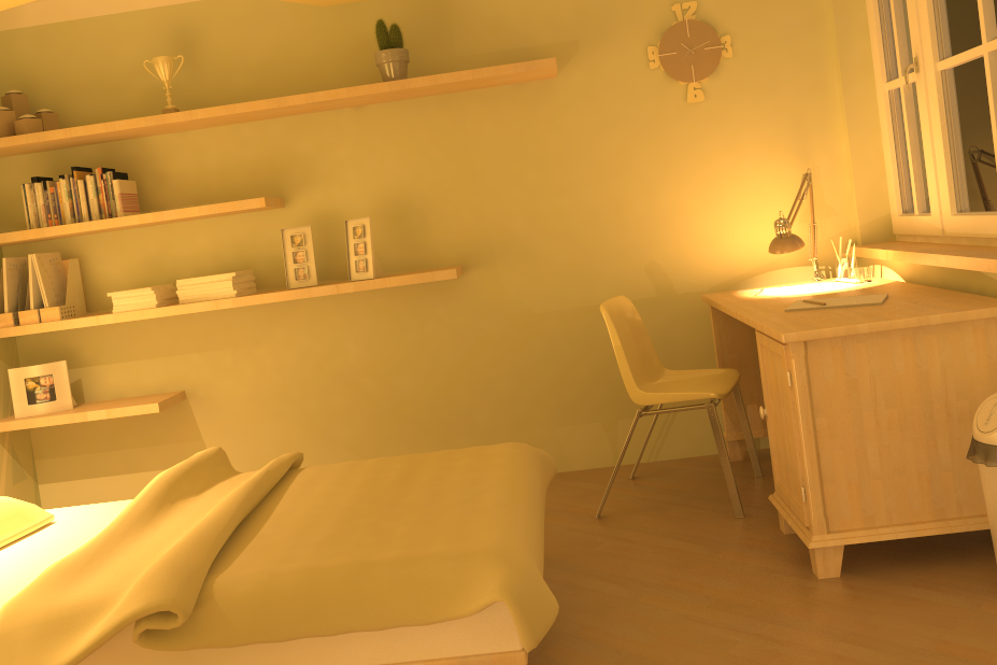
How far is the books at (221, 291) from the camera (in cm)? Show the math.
Edges: (177, 296), (256, 286)
Actual size ≈ 34.5 cm
Size in the image = √((256 − 177)² + (296 − 286)²) = 80 px
Focal length ≈ 950 px
Distance from the camera = focal length × actual size ÷ size in the image = 950 × 34.5 ÷ 80 = 409.7 cm
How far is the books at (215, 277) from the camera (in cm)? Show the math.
Edges: (176, 281), (254, 274)
Actual size ≈ 34.1 cm
Size in the image = √((254 − 176)² + (281 − 274)²) = 78 px
Distance from the camera = focal length × actual size ÷ size in the image = 950 × 34.1 ÷ 78 = 415.3 cm
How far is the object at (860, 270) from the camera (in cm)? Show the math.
Edges: (832, 279), (872, 279)
Actual size ≈ 16.0 cm
Size in the image = 872 − 832 = 40 px
Distance from the camera = focal length × actual size ÷ size in the image = 950 × 16.0 ÷ 40 = 380.0 cm
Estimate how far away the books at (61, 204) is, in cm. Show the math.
Edges: (60, 178), (64, 224)
Actual size ≈ 20.2 cm
Size in the image = √((64 − 60)² + (224 − 178)²) = 46 px
Distance from the camera = focal length × actual size ÷ size in the image = 950 × 20.2 ÷ 46 = 417.2 cm
